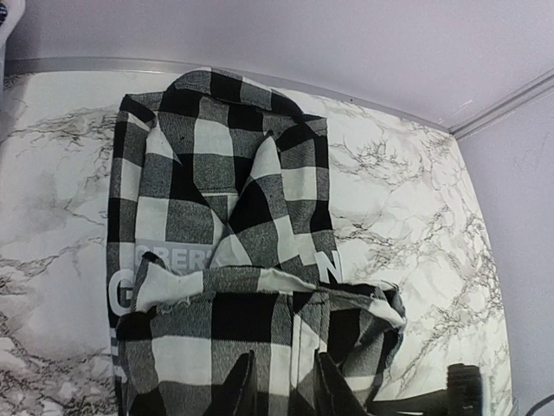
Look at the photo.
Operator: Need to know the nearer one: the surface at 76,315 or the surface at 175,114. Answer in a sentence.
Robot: Looking at the surface at 76,315 and the surface at 175,114, what sits nearer the lens is the surface at 76,315.
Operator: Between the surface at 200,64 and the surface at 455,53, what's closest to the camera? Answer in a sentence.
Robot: Comparing the surface at 200,64 and the surface at 455,53, the smaller distance from the camera belongs to the surface at 200,64.
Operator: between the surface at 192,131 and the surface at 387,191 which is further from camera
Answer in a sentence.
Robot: Between the surface at 192,131 and the surface at 387,191, the object deeper in the scene is the surface at 387,191.
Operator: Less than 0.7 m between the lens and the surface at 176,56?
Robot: Yes.
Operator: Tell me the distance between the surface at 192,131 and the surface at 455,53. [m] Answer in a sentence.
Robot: The direct distance between the surface at 192,131 and the surface at 455,53 works out to 0.411 m.
